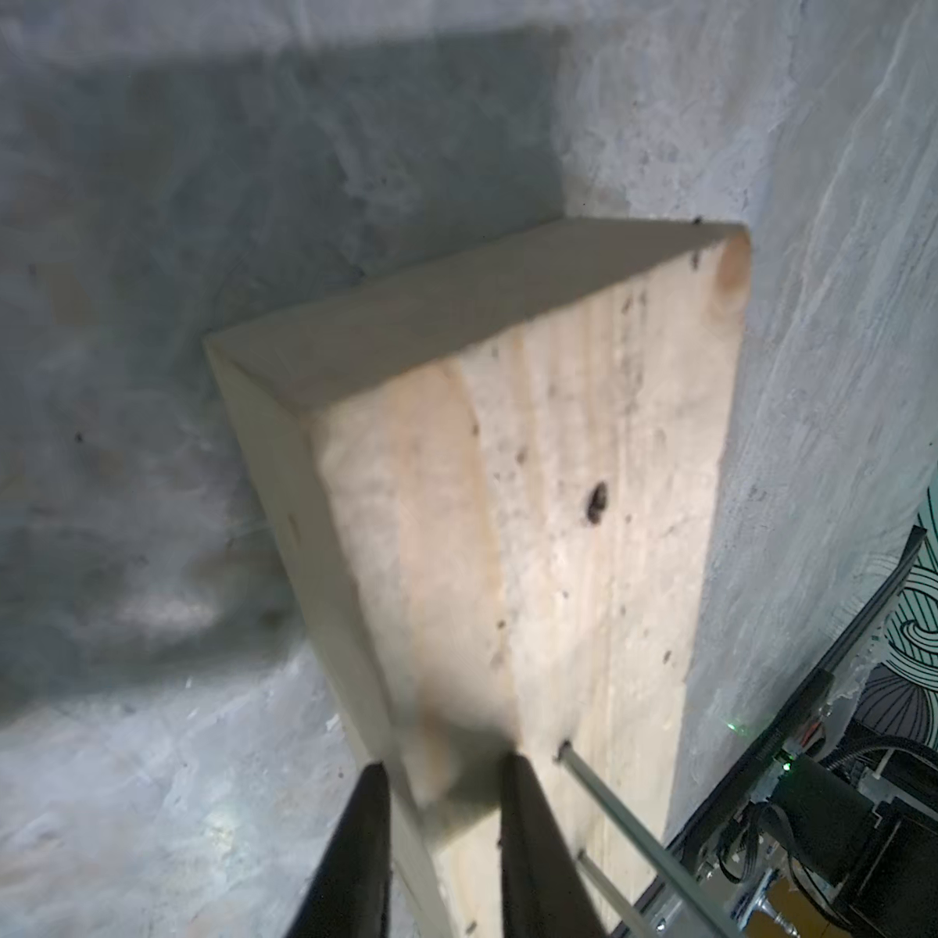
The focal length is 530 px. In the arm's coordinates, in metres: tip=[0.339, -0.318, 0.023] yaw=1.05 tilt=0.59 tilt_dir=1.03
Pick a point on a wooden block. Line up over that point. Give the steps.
Wooden block: pixel (477, 415)
Going straight down, the gripper lands at: (439, 777)
Gap right in the image ≈ 0.002 m
Gap up in the image ≈ 0.067 m
Image right, in the arm's axes = (cos(yaw), sin(yaw)) = (cos(1.05), sin(1.05)) = (0.498, 0.867)
Image up, in the arm's axes = (-sin(yaw), cos(yaw)) = (-0.867, 0.498)
Move = gap right × image right + gap up × image up = 0.002 × (0.498, 0.867) + 0.067 × (-0.867, 0.498) = (-0.057, 0.035) m
Target = tip + move = (0.339, -0.318) + (-0.057, 0.035) = (0.282, -0.283) m
Length of the move = √((-0.057)² + 0.035²) = 0.067 m
Lined up before moving (within 0.02 m)? 0.067 ≥ 0.02, so no
